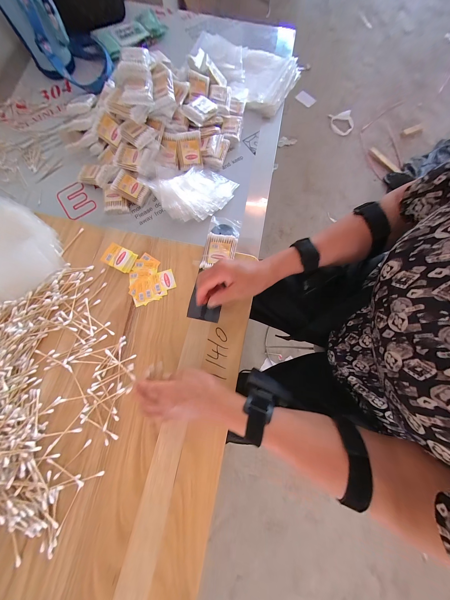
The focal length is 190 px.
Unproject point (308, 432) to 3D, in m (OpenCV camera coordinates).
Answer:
(0.098, 0.155, 0.224)

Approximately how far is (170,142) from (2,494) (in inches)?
27.86

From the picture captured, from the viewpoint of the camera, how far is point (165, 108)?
0.43 m

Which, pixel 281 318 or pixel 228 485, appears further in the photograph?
pixel 228 485

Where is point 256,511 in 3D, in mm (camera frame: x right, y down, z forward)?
(121, 806, 732)

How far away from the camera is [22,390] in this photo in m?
0.31

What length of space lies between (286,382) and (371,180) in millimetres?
1270

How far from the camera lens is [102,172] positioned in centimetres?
44.0

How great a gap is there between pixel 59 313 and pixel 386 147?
1.71 m

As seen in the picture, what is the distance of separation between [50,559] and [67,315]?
0.35 m

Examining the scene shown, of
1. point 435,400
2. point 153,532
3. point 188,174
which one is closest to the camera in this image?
point 435,400

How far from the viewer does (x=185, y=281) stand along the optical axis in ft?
1.22

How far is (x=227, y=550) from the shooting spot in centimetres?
66.8

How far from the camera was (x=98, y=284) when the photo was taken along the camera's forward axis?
36.4 cm

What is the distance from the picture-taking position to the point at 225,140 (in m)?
0.49

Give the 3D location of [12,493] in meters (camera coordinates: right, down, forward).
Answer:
(-0.311, 0.283, 0.281)

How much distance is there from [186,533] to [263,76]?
1044 millimetres

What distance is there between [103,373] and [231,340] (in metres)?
0.23

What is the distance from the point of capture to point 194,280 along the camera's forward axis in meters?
0.37

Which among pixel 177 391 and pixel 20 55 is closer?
pixel 177 391

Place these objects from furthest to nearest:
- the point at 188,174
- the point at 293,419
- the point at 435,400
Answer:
1. the point at 188,174
2. the point at 293,419
3. the point at 435,400

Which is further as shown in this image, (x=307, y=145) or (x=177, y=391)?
(x=307, y=145)

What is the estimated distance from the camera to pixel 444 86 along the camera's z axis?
1.22 metres
